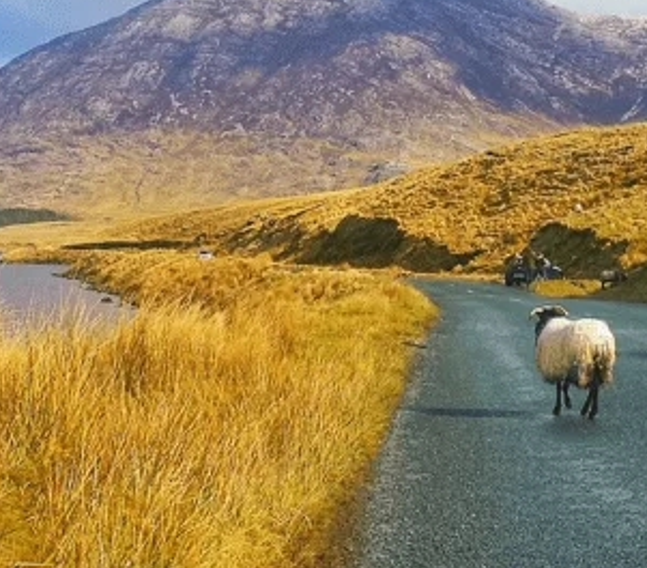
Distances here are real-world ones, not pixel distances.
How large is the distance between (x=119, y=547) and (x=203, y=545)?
1.80 ft

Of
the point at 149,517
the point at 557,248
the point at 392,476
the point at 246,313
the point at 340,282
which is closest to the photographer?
the point at 149,517

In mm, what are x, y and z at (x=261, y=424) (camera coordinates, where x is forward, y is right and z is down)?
(7805, -493, 1118)

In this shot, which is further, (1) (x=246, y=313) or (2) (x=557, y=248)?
(2) (x=557, y=248)

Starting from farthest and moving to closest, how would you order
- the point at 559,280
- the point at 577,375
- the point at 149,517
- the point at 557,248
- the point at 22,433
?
the point at 557,248 → the point at 559,280 → the point at 577,375 → the point at 22,433 → the point at 149,517

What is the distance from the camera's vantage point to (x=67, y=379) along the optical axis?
23.6ft

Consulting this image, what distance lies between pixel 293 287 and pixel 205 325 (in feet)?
73.3

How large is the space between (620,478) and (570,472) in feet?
1.35

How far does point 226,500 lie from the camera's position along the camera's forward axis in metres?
5.81

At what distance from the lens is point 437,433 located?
31.4 ft

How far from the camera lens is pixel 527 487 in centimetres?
726

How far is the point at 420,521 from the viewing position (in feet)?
21.1

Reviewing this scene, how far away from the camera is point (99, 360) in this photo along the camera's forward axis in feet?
31.7

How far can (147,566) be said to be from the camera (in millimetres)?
4706

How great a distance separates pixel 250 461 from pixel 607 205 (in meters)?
59.1

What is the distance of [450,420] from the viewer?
10285 millimetres

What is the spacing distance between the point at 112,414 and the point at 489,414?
4.99 m

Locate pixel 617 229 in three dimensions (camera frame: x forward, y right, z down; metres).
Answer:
(49.60, 15.62, -2.89)

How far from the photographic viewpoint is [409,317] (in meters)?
23.3

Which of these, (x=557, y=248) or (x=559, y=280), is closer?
(x=559, y=280)

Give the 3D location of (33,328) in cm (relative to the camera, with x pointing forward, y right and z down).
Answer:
(934, -277, 41)

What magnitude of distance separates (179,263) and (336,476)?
164ft

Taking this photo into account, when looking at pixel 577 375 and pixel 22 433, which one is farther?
pixel 577 375
